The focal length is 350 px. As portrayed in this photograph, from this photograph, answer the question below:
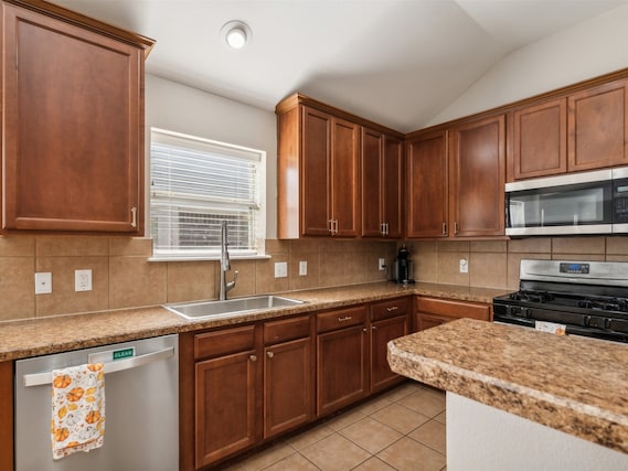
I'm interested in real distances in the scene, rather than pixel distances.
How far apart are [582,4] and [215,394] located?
351cm

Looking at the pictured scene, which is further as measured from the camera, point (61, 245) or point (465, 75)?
point (465, 75)

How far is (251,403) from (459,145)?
260 cm

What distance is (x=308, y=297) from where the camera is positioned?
2.67 meters

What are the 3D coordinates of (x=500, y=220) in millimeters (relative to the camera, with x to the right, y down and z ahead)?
(1480, -123, 2765)

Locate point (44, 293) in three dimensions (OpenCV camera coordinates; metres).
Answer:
(-1.42, 0.31, 1.87)

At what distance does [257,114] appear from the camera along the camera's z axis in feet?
9.10

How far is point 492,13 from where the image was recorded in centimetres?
251

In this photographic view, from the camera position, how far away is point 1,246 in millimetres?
1772

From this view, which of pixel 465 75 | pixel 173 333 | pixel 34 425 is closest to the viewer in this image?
pixel 34 425

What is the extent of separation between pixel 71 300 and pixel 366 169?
7.66 feet

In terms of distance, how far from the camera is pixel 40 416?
1.41 metres

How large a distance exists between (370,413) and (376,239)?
4.67 feet

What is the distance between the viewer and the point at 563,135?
2455mm

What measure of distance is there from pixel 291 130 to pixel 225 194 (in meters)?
0.71

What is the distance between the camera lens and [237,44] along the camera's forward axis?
218 cm

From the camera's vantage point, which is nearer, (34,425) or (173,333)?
(34,425)

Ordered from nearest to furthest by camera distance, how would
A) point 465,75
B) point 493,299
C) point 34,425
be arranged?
1. point 34,425
2. point 493,299
3. point 465,75

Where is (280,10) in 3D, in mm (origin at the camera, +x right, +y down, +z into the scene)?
(-196, -1339, 2086)

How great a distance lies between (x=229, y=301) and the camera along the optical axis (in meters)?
2.46

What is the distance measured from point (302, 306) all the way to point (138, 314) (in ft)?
3.15

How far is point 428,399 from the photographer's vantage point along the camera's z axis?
2.85 metres
